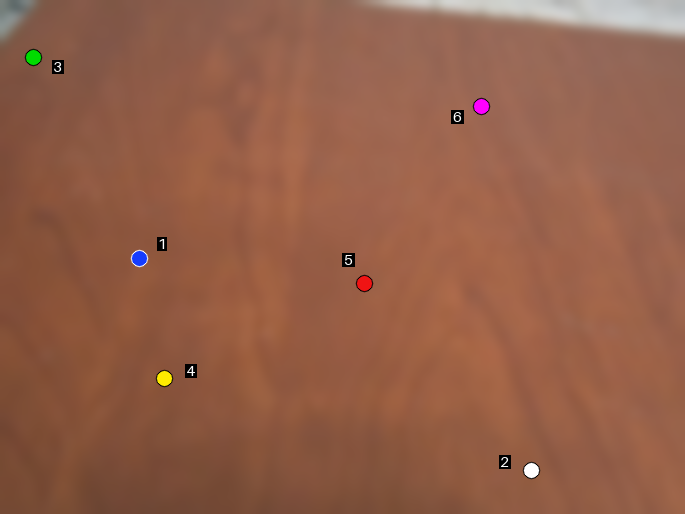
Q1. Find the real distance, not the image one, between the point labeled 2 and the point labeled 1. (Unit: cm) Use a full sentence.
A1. A straight line from the point labeled 2 to the point labeled 1 would be 17.6 cm long.

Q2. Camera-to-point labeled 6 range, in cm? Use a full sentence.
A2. The distance between the lens and the point labeled 6 is 30.1 cm.

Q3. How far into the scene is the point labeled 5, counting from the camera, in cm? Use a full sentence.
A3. The distance between the lens and the point labeled 5 is 21.6 cm.

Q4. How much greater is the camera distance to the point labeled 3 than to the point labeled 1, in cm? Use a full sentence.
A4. The point labeled 3 is more remote from the camera than the point labeled 1 by 9.3 cm.

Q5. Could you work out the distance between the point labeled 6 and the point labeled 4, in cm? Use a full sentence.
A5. Measured point to point, the point labeled 6 and the point labeled 4 are 22.7 cm apart.

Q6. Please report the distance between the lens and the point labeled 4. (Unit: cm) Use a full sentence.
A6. The point labeled 4 lies at roughly 18.8 cm from the camera.

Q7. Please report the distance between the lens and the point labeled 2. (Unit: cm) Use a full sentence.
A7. Relative to the camera, the point labeled 2 sits at a depth of 16.5 cm.

